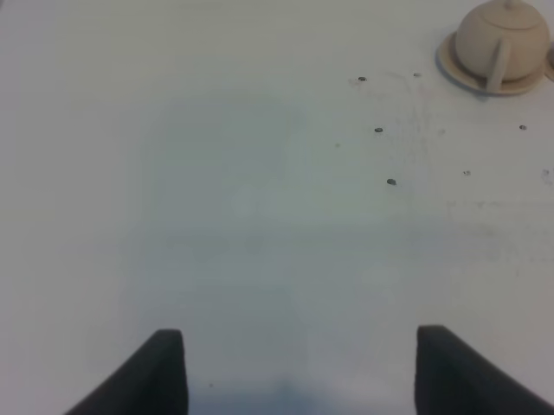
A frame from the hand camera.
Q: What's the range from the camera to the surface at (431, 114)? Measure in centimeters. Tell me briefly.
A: About 51.0 centimetres from the camera.
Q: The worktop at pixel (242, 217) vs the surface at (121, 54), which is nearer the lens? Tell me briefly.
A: the worktop at pixel (242, 217)
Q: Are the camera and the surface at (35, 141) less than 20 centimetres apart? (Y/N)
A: N
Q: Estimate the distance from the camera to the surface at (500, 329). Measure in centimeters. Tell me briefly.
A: Around 38.2 centimetres.
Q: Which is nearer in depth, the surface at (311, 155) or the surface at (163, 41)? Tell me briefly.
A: The surface at (311, 155) is nearer the lens.
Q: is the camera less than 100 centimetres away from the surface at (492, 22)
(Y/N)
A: Y
